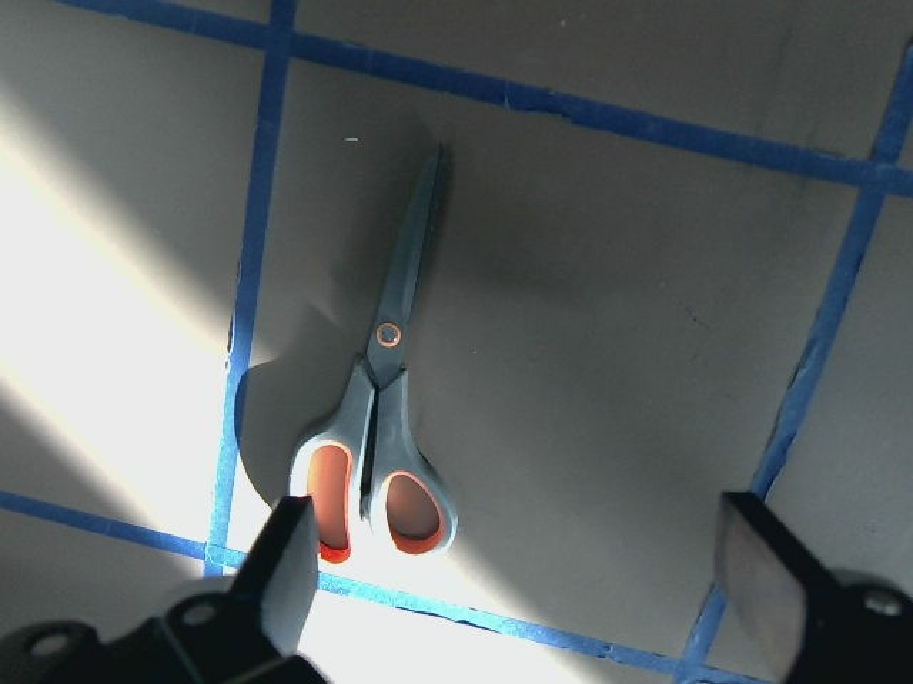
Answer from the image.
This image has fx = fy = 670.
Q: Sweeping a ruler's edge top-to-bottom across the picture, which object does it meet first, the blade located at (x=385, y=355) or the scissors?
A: The blade.
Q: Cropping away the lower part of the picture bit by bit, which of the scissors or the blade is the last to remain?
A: The blade.
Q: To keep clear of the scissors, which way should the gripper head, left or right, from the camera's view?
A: Right.
